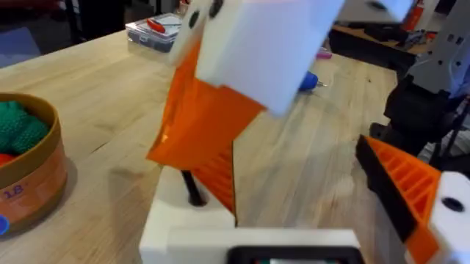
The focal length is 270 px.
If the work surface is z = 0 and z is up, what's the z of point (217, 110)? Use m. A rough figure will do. around 0.24 metres
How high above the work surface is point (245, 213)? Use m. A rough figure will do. around 0.00 metres
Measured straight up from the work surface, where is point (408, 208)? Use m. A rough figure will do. around 0.22 metres
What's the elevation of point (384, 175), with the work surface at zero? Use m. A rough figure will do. around 0.21 metres
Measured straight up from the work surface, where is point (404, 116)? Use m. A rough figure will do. around 0.10 metres
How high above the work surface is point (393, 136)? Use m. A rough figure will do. around 0.06 metres
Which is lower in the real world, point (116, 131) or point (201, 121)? point (116, 131)
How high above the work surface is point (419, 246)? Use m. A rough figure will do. around 0.21 metres
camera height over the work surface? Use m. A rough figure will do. around 0.28 metres
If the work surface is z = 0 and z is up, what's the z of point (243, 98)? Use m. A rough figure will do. around 0.24 metres
